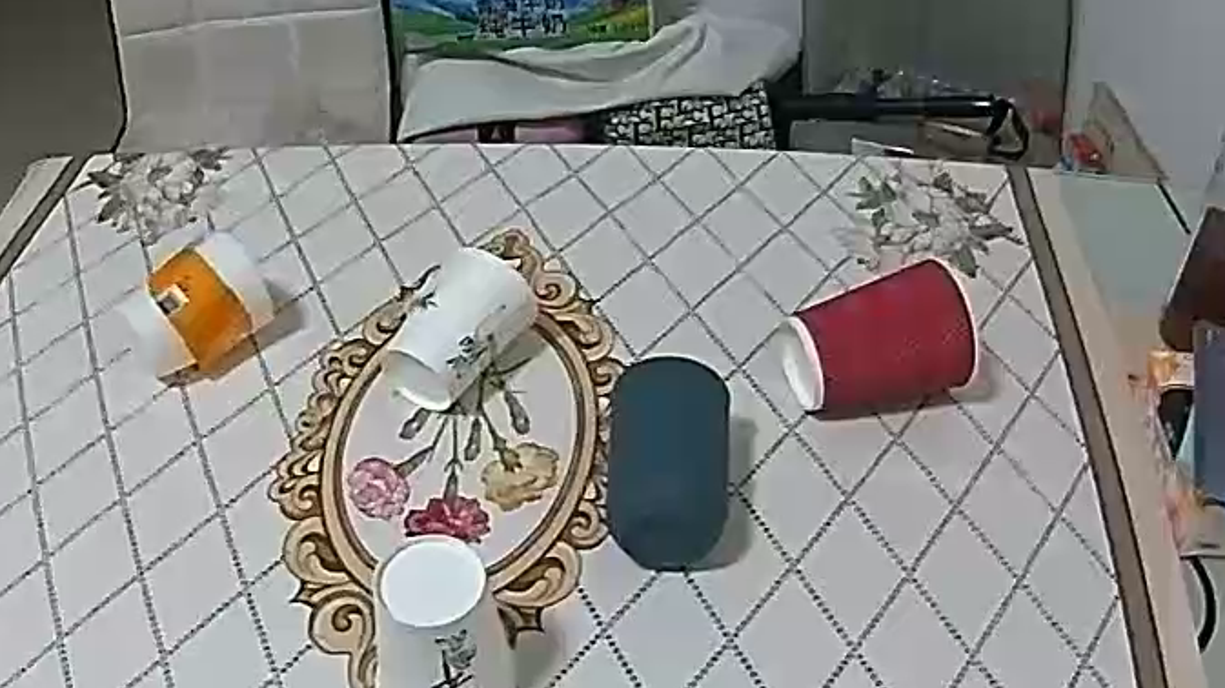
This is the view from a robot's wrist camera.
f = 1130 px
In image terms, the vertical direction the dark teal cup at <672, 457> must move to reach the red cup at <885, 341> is up.
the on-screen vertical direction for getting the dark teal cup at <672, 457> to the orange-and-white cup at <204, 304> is up
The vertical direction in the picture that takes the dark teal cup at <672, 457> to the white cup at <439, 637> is down.
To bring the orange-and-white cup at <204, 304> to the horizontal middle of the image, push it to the right.
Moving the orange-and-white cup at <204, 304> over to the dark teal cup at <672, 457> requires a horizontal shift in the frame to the right.
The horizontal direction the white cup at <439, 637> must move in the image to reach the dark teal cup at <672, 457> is right.
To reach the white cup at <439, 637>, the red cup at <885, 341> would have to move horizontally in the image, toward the left.
